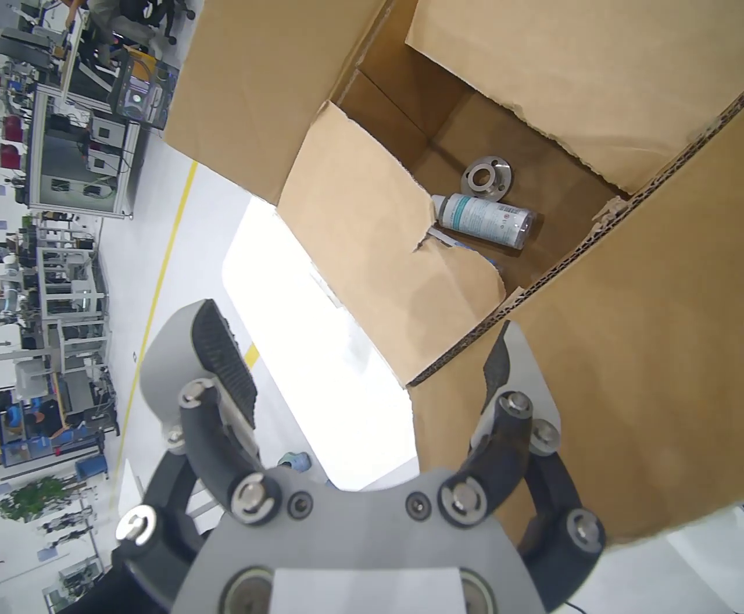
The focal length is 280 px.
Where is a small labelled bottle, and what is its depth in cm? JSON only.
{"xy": [485, 220], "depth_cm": 28.9}
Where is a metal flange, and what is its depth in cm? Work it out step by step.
Position in the image: (487, 175)
Edges: (463, 172), (511, 182)
Apparent size = sqrt((511 - 463)^2 + (182 - 172)^2) = 49 px
Physical size: about 5.5 cm
Distance from the camera = focal length * physical size / apparent size = 280 * 5.5 / 49 = 31.4 cm
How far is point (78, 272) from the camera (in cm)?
388.7
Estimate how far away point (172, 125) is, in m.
0.25
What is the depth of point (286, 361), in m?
0.57
